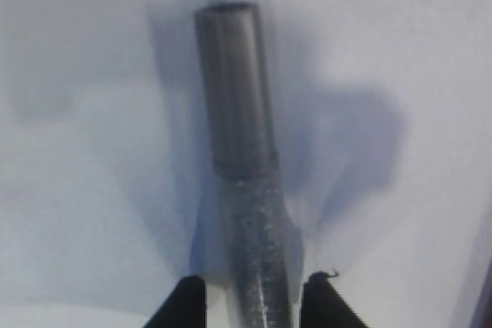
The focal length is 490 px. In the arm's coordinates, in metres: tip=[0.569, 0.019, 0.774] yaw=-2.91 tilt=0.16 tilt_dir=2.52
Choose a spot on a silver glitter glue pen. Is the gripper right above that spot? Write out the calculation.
Silver glitter glue pen: at (249, 250)
Going straight down, the gripper lands at: (254, 311)
Offset right in the image ≈ -0.001 m
Offset up in the image ≈ 0.017 m
Image right, in the arm's axes = (cos(yaw), sin(yaw)) = (cos(-2.91), sin(-2.91)) = (-0.973, -0.230)
Image up, in the arm's axes = (-sin(yaw), cos(yaw)) = (0.230, -0.973)
Move = offset right · image right + offset up · image up = -0.001 · (-0.973, -0.230) + 0.017 · (0.230, -0.973) = (0.005, -0.016) m
Goal = tip + move = (0.569, 0.019) + (0.005, -0.016) = (0.574, 0.003) m
Length of the move = √(0.005² + (-0.016)²) = 0.017 m
Lined up (within 0.02 m)? 0.017 < 0.02, so yes
